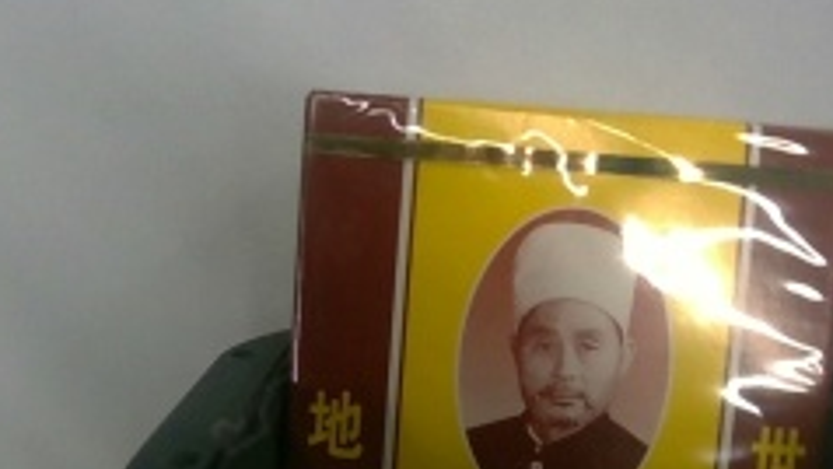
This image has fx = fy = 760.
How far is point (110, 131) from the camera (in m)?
0.105
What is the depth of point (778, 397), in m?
0.073
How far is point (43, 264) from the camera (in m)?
0.107
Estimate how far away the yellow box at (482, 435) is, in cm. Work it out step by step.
Physical size ≈ 5.1 cm
Edges: (292, 422), (816, 460)
Size in pixels = √((816 − 292)² + (460 − 422)²) = 525 px
Distance from the camera = focal length × physical size ÷ size in pixels = 760 × 5.1 ÷ 525 = 7.4 cm
